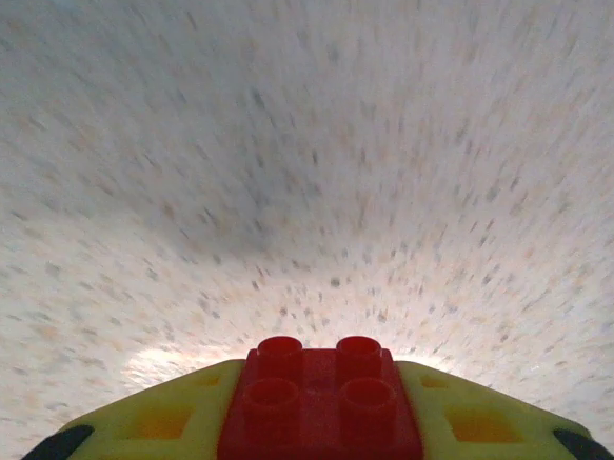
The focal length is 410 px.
true distance the point at (100, 239) to the point at (217, 178) = 1.9 in
distance to the point at (607, 434) minus distance to the red lego at (319, 424) = 4.5 in
the speckled table at (314, 141) distance from lens = 5.9 in
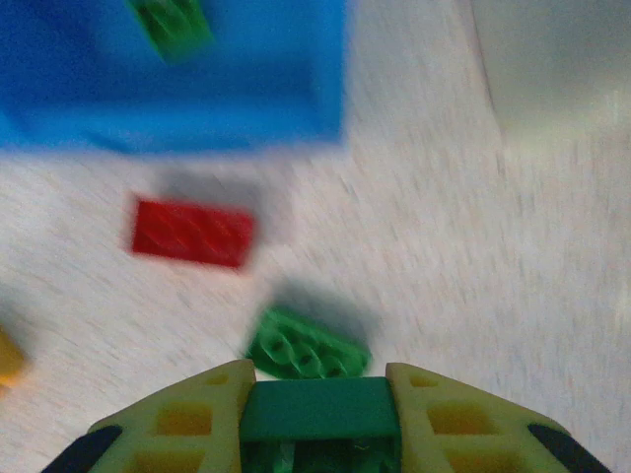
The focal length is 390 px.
true distance the point at (495, 98) to the flat green brick at (308, 345) = 6.6 in
the red brick at (192, 235) distance from lens = 7.9 in
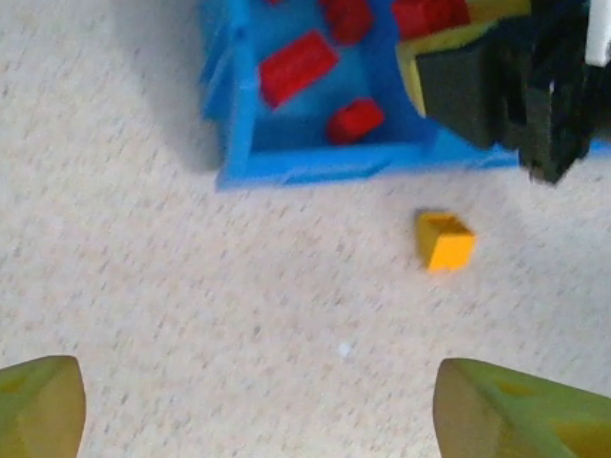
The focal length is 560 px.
true distance the blue plastic tray at (321, 168) to the point at (168, 169) = 4.2 in
the blue plastic tray at (321, 168) distance from lens = 14.1 in
